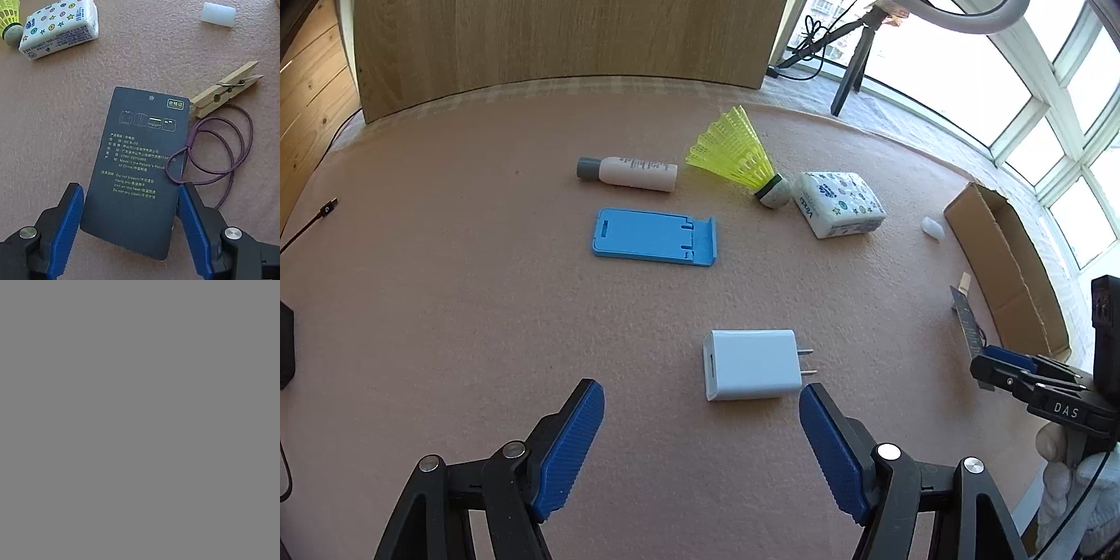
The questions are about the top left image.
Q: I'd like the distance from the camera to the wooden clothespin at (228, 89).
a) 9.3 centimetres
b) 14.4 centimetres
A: b)
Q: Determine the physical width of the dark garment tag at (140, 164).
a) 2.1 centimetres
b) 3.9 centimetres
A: b)
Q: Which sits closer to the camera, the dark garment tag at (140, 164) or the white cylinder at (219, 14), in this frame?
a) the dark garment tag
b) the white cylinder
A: a)
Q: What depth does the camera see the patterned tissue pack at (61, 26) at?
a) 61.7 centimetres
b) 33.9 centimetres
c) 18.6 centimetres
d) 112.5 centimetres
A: c)
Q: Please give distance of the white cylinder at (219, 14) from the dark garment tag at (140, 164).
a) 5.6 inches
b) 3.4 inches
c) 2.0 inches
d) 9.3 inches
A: a)
